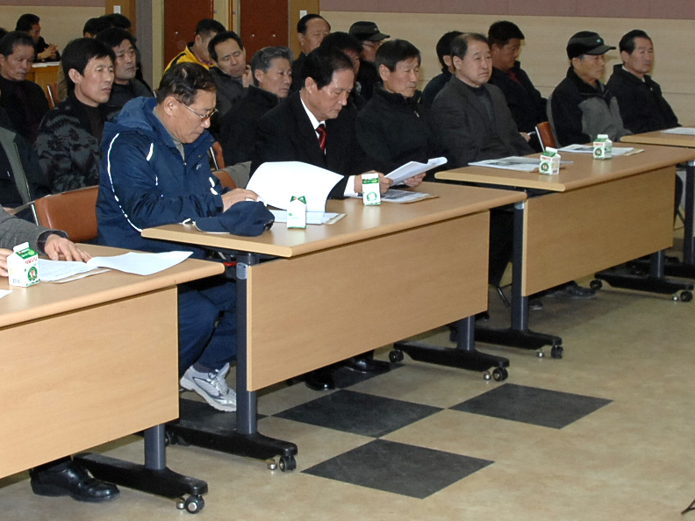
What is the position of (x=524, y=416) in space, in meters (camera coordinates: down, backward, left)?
(0.58, -5.34, -0.66)

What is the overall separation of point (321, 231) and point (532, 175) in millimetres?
1707

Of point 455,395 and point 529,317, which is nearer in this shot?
point 455,395

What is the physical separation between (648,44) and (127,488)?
502 cm

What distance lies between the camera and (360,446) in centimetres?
495

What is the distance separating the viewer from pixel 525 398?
556 centimetres

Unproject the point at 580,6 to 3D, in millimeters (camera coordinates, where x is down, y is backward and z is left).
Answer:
(-1925, -10770, -1762)

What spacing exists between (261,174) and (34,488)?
4.61ft

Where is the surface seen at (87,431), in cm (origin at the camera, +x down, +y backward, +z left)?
(50, -413, 76)

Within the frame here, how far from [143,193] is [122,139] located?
20 cm

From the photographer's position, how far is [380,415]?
533cm

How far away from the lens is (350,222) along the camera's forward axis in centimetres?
502

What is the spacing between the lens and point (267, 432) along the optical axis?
5113mm

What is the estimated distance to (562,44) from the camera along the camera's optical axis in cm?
1087

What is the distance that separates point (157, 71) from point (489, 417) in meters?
8.67

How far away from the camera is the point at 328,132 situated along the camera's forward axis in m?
6.18

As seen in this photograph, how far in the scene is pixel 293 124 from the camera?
598 centimetres

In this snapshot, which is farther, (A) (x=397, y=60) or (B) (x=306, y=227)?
(A) (x=397, y=60)

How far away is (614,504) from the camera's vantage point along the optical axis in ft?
14.5

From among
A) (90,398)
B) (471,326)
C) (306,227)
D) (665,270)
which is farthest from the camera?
(665,270)

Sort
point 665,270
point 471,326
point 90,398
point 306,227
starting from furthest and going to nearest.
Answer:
point 665,270
point 471,326
point 306,227
point 90,398

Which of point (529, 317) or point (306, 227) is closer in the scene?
point (306, 227)

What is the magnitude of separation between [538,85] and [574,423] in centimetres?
618
